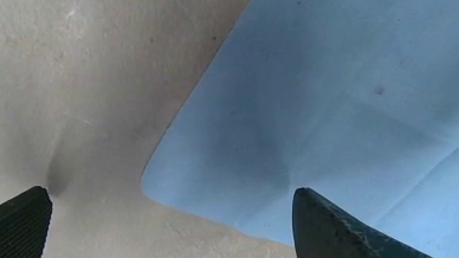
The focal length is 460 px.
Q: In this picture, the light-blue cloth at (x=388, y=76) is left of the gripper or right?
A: Right
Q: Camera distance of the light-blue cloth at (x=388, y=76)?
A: About 13.6cm
